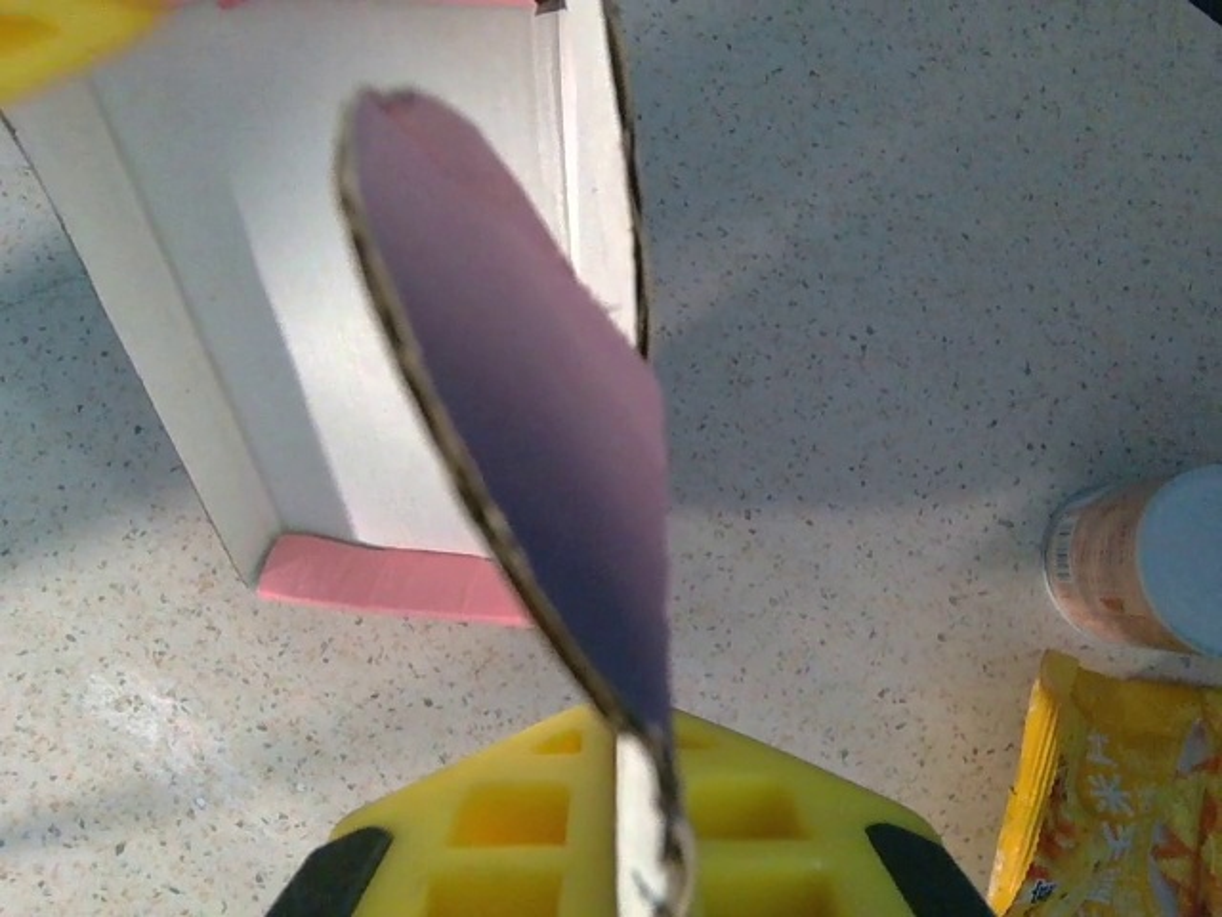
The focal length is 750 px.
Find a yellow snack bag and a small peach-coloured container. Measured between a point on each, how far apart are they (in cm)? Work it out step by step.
Yellow snack bag: at (1110, 831), depth ~ 29.0 cm
Small peach-coloured container: at (1131, 553), depth ~ 28.5 cm
Offset across the image ~ 11.0 cm
Depth offset = 29.0 - 28.5 = 0.5 cm
Straight-line distance = sqrt(offset across the image**2 + depth offset**2) = sqrt(11.0**2 + 0.5**2) = 11.0 cm
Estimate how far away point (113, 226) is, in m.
0.20
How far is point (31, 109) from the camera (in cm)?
17.3
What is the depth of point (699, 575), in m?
0.33
